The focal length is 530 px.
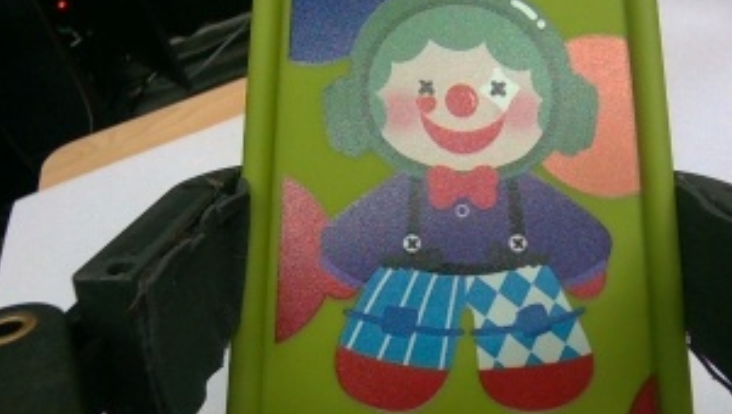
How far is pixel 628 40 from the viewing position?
0.08 meters

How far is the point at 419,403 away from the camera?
3.10 inches

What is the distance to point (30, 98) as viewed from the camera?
4.057 feet

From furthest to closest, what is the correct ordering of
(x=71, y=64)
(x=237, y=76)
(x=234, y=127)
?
1. (x=237, y=76)
2. (x=71, y=64)
3. (x=234, y=127)

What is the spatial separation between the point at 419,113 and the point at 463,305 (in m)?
0.03

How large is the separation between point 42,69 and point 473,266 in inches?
55.03

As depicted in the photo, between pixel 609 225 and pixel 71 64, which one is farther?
pixel 71 64

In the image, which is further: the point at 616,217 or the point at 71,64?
the point at 71,64

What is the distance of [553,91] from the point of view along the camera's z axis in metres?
0.08

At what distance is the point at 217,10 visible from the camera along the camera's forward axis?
6.832 feet

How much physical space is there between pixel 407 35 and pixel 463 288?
0.04 m

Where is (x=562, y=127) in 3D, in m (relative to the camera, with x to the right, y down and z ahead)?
(0.032, -0.013, 0.082)

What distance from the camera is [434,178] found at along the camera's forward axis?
0.08 metres

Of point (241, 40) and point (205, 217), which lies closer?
point (205, 217)

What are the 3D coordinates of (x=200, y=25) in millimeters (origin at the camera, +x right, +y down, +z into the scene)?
(-649, -716, 2099)

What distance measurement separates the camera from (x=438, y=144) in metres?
0.08

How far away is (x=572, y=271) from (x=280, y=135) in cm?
5.1

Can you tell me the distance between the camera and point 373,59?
0.09 meters

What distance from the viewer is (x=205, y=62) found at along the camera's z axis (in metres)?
1.94

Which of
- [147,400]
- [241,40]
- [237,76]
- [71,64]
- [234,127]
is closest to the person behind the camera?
[147,400]

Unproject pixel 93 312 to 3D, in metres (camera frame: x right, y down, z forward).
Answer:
(-0.032, 0.012, 0.064)

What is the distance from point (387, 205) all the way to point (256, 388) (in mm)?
33
